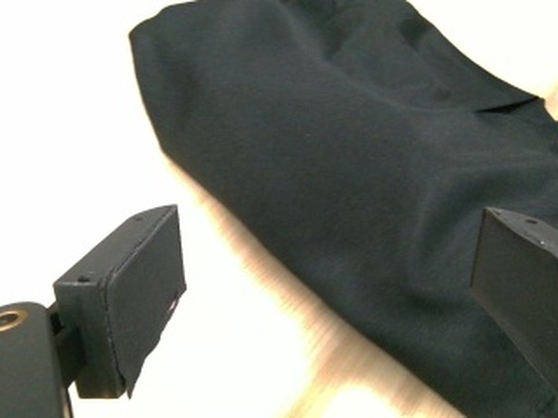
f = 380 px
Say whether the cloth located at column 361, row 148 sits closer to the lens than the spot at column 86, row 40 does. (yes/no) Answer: yes
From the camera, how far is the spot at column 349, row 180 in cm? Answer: 12.7 cm
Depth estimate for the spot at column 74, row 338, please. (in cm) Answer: 6.5 cm
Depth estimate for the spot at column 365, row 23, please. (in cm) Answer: 19.6 cm
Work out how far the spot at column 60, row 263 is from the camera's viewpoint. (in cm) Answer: 15.8 cm
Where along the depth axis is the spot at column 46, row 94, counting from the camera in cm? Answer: 21.0 cm
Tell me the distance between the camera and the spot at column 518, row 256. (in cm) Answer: 7.4 cm
